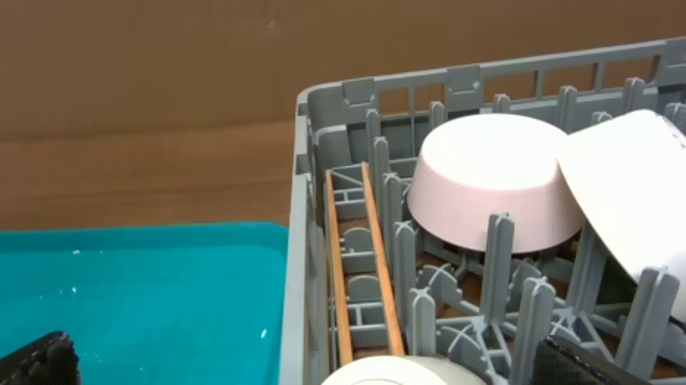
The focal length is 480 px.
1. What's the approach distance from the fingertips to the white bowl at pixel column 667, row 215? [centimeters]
12
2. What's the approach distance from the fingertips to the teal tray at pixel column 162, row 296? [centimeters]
23
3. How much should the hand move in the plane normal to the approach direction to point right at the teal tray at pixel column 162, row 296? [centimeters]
11 to the left / 16 down
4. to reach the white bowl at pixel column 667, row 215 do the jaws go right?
Yes
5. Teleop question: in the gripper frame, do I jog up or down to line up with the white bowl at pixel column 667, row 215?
down
